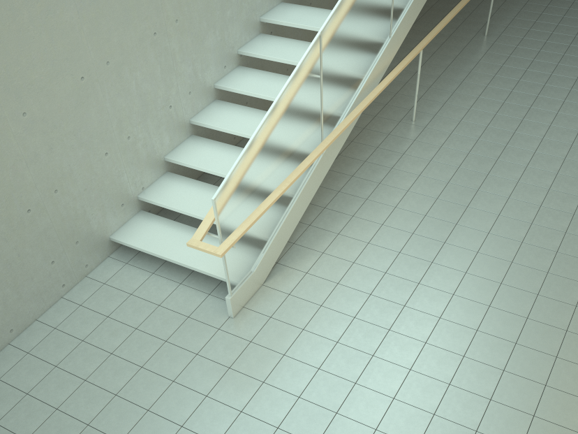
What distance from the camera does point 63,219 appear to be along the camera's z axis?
5.32 meters

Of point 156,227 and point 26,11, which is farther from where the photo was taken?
point 156,227

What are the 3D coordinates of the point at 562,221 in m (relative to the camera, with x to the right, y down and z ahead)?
(2.66, 0.06, 5.94)

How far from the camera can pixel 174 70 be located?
6.23 meters

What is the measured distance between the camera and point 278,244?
5520mm

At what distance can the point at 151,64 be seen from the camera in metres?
5.94

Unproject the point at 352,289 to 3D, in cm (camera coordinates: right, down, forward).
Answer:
(57, 64, 532)

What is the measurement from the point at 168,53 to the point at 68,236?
1.96 meters

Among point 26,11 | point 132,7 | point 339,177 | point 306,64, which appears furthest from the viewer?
point 339,177

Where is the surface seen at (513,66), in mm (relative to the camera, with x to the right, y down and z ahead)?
(2996, -1923, 8706)

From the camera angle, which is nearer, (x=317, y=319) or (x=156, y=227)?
(x=317, y=319)

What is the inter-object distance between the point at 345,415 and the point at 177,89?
12.1 ft

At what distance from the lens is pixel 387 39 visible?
661 cm

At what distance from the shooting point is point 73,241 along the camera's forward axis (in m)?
5.46

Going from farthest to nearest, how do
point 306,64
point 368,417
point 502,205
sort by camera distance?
1. point 502,205
2. point 306,64
3. point 368,417

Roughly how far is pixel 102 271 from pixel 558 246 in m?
4.29

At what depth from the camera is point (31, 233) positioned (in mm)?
5037

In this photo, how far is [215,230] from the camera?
6.14 metres

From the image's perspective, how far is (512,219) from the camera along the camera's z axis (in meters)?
6.02

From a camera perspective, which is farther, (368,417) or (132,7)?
(132,7)

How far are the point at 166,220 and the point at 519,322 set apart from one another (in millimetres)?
3423

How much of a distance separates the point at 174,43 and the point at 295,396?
357 cm

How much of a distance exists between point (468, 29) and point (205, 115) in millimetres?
4982
